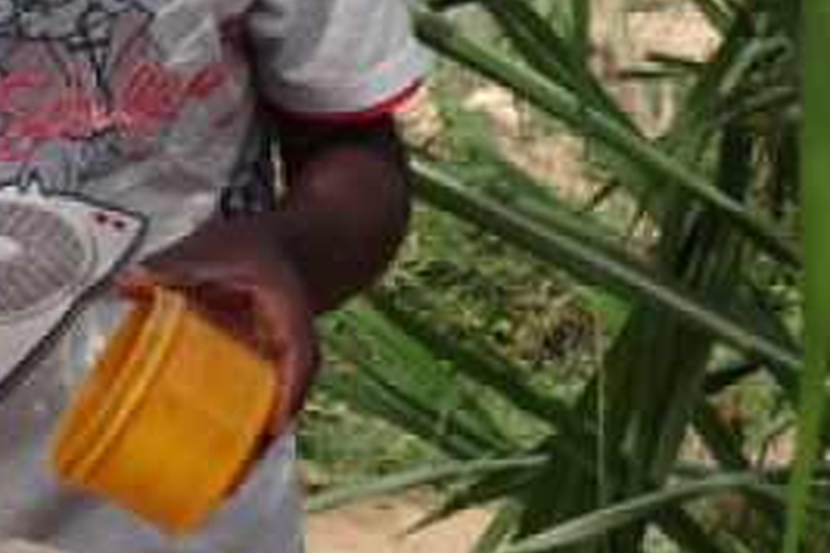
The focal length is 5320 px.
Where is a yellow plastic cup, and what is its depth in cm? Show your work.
Pixel: (166, 414)
Edges: (116, 501), (216, 324)
Size in pixels = sqrt((216 - 116)^2 + (501 - 324)^2) = 203 px
True size ≈ 10.9 cm
Distance = focal length * true size / size in pixels = 5320 * 10.9 / 203 = 285.7 cm
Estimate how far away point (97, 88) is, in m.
3.159
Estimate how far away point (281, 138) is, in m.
3.300
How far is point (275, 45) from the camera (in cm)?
320.2
